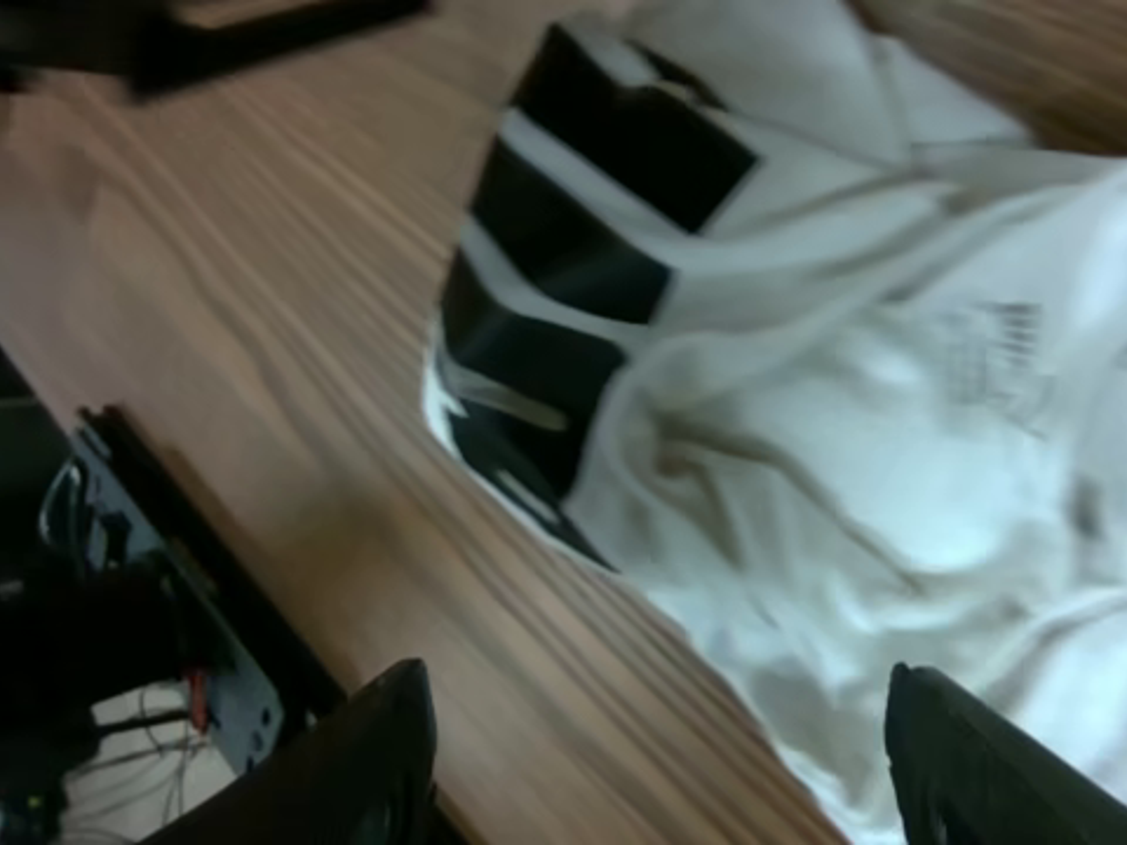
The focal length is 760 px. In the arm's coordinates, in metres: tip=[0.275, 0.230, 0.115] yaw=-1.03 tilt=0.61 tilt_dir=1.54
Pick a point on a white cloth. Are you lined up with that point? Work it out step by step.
White cloth: pixel (1010, 444)
Where the gripper would land if lowered vertically: (873, 543)
Error right in the picture ≈ 0.027 m
Error up in the picture ≈ 0.023 m
Picture right, in the arm's axes = (cos(yaw), sin(yaw)) = (cos(-1.03), sin(-1.03)) = (0.515, -0.857)
Picture up, in the arm's axes = (-sin(yaw), cos(yaw)) = (0.857, 0.515)
Move = error right × picture right + error up × picture up = 0.027 × (0.515, -0.857) + 0.023 × (0.857, 0.515) = (0.034, -0.011) m
Target = tip + move = (0.275, 0.230) + (0.034, -0.011) = (0.309, 0.219) m
Distance to move = √(0.034² + (-0.011)²) = 0.036 m
Lined up (within 0.02 m)? 0.036 ≥ 0.02, so no
